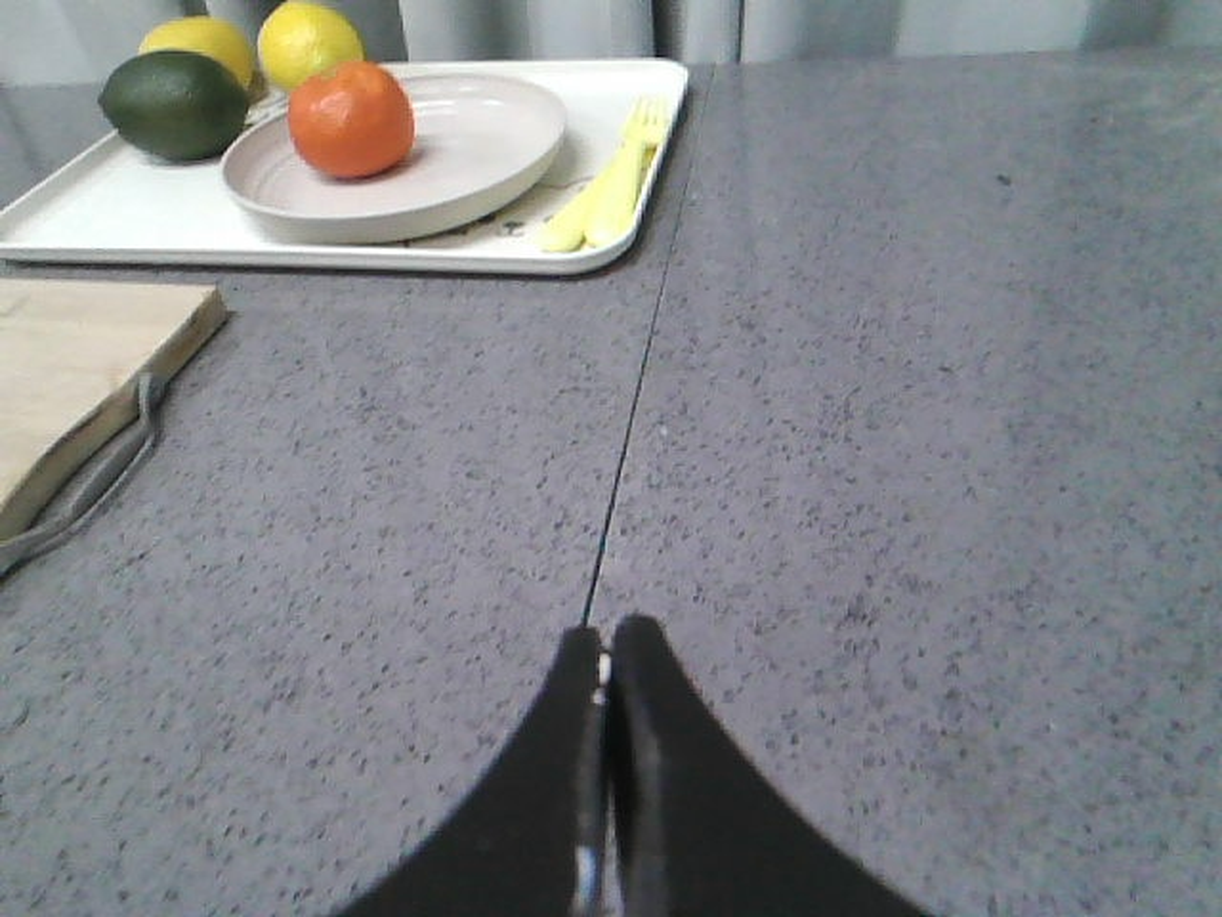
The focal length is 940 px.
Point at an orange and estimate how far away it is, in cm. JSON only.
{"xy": [350, 113], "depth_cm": 52.5}
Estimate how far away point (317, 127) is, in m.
0.527
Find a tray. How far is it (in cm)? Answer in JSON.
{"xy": [111, 209], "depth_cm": 57.2}
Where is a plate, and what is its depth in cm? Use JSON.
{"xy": [489, 132], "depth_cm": 60.5}
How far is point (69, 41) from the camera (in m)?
0.750
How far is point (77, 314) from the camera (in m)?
0.449
